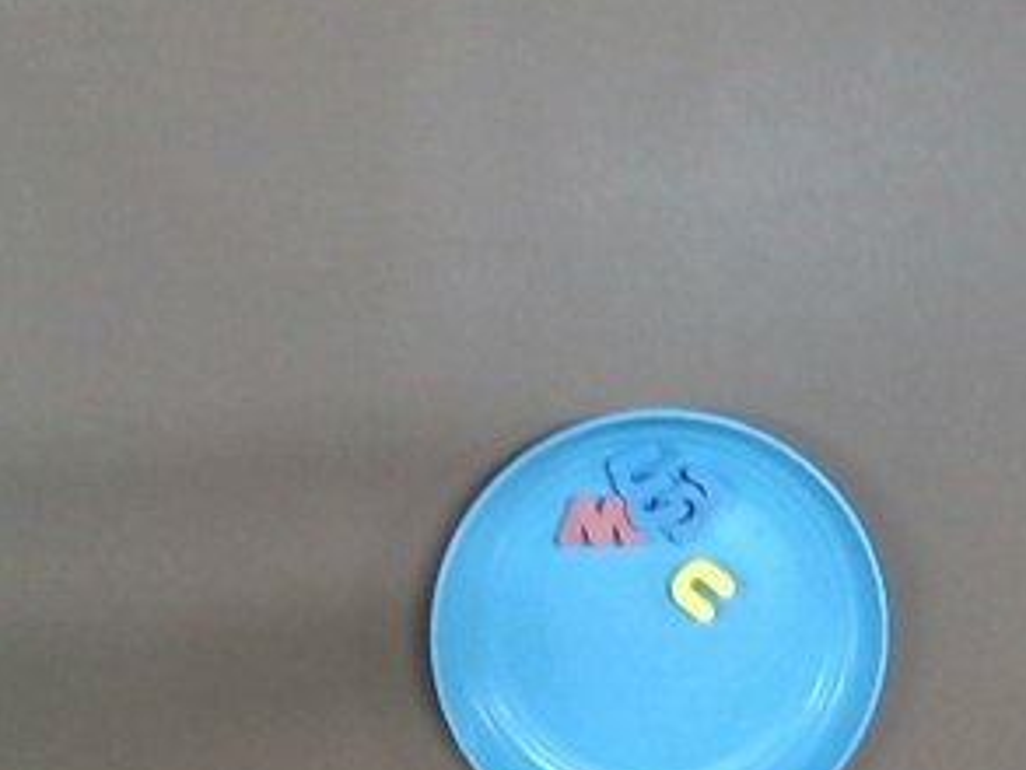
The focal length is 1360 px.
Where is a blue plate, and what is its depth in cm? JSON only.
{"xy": [656, 593], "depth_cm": 60.3}
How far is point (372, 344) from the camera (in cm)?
59.6
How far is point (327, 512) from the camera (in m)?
0.600
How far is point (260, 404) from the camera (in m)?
0.596
